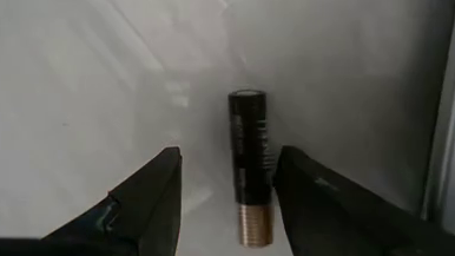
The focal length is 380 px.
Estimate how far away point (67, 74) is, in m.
0.116
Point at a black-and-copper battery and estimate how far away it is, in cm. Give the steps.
Position in the image: (250, 163)
Opposite edges: (246, 89), (257, 247)
Size in pixels = √((257 − 246)² + (247 − 89)²) = 158 px
Actual size ≈ 4.4 cm
Distance from the camera = focal length × actual size ÷ size in pixels = 380 × 4.4 ÷ 158 = 10.6 cm
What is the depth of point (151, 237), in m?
0.070
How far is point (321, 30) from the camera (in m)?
0.096
